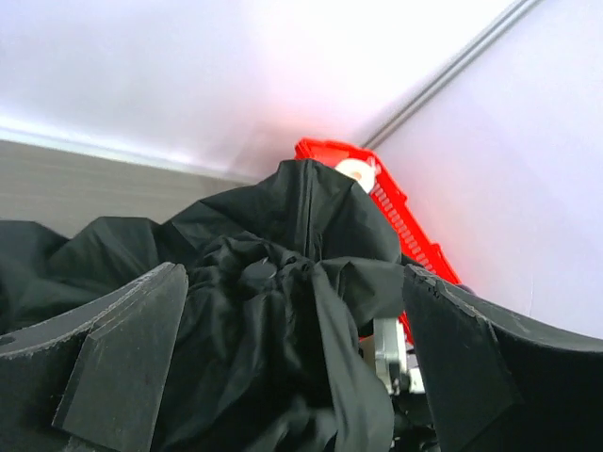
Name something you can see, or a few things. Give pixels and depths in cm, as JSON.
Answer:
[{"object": "umbrella", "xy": [273, 311], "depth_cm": 25.5}, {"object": "basket", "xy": [397, 212], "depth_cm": 92.7}]

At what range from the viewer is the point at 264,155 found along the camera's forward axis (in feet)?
3.05

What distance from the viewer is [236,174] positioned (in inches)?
36.81

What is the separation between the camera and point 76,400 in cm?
7.5

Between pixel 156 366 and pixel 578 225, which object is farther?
pixel 578 225

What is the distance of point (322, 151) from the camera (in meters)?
0.81

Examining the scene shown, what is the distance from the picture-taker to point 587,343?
7.0 cm

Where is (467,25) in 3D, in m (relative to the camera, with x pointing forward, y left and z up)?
(0.807, -0.365, 0.446)

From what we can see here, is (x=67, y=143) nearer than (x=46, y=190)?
No

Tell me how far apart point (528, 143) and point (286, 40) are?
21.09 inches

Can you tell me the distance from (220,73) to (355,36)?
273 mm

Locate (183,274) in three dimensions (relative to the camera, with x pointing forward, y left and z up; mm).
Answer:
(148, 48, -19)

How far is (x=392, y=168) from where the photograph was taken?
98.8 cm

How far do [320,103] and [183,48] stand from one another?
338 millimetres

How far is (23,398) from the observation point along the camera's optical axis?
6.1cm

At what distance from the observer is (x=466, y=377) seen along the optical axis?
3.71 inches

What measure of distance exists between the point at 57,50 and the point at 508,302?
0.93 m

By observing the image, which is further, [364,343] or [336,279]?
[364,343]
